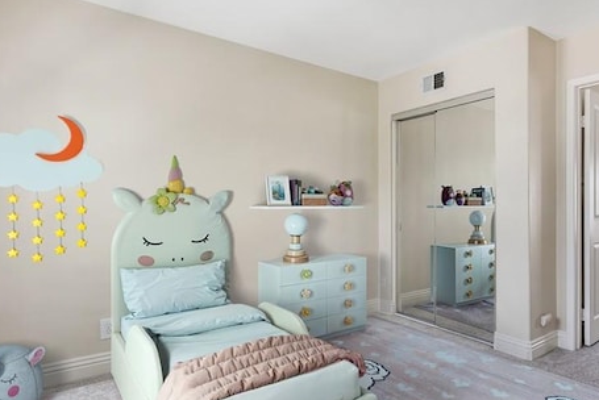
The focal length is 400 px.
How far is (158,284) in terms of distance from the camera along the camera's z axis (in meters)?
2.62

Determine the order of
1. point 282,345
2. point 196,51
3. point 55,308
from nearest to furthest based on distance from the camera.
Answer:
1. point 282,345
2. point 55,308
3. point 196,51

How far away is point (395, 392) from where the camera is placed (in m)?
2.34

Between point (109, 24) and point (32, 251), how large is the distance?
1.56m

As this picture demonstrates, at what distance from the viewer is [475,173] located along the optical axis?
10.8 feet

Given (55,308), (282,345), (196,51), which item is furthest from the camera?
(196,51)

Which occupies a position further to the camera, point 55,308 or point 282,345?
point 55,308

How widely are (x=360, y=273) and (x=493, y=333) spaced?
123 centimetres

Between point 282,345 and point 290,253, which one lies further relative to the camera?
point 290,253

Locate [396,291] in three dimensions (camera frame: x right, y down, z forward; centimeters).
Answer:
(103, 96, 405)

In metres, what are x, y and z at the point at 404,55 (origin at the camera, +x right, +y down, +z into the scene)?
(0.95, -1.28, 3.50)

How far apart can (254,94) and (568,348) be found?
10.7 ft

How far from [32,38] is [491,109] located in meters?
3.24

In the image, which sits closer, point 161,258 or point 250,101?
point 161,258

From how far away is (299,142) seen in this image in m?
3.69

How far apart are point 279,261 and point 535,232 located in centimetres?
206

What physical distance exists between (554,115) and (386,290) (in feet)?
7.46

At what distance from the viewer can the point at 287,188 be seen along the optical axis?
3.46m

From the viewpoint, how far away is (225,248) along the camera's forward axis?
3.17 meters

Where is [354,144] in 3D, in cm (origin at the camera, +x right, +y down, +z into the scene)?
(58, -57, 405)

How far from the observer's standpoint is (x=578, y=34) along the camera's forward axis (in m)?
2.87

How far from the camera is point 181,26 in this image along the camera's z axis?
3103mm

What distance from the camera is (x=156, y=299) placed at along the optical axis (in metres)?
2.56
